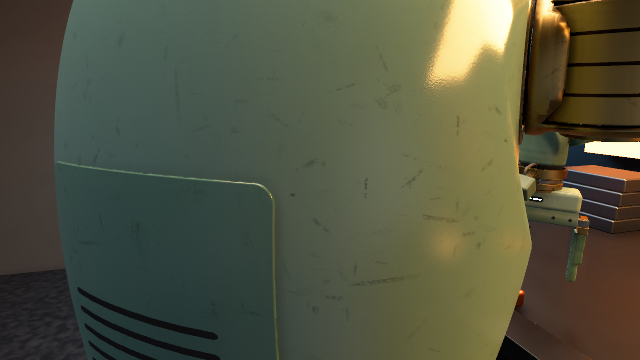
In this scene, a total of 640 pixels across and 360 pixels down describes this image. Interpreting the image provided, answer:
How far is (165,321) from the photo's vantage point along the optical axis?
0.22 metres

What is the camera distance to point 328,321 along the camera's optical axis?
0.21 metres

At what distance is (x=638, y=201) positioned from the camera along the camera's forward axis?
1003 mm

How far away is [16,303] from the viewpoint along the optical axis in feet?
8.01

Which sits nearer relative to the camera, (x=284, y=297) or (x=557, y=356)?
(x=284, y=297)

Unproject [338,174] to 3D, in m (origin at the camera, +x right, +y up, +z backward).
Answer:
(0.009, 0.003, -0.193)

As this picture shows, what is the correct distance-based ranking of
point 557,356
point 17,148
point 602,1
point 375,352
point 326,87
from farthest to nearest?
1. point 17,148
2. point 557,356
3. point 602,1
4. point 375,352
5. point 326,87

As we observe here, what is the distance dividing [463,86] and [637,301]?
27.17 inches

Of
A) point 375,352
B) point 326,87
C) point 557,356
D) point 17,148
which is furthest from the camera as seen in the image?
point 17,148

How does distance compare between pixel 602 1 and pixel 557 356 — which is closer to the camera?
pixel 602 1

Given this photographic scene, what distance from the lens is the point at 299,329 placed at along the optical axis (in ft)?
0.68

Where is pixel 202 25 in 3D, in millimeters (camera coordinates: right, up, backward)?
(-58, 76, -200)

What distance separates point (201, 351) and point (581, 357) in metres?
0.46

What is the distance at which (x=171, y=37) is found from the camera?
0.21 m

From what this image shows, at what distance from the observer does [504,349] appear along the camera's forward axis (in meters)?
0.52

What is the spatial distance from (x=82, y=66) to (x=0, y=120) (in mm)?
3142

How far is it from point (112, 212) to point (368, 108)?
15.1 centimetres

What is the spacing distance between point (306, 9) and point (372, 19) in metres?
0.03

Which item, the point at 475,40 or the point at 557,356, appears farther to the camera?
the point at 557,356

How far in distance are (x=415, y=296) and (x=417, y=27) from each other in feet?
0.44

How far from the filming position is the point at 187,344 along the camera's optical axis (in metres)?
0.22

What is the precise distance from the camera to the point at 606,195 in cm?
101.7

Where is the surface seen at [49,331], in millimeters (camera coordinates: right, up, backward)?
(-1422, -796, -2141)
